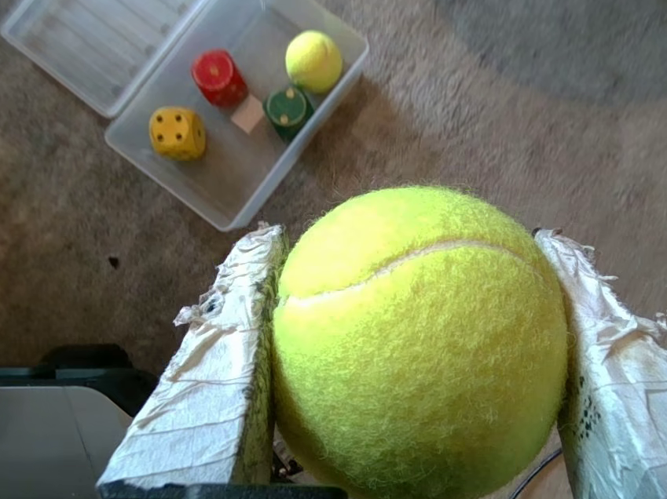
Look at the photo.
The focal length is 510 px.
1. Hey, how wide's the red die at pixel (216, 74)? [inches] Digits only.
1.9
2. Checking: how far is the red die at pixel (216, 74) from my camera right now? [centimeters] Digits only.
58.9
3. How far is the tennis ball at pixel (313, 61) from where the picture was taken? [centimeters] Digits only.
57.8
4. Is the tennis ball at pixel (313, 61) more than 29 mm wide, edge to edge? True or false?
True.
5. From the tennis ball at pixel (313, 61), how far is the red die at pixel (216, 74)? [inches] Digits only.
4.6
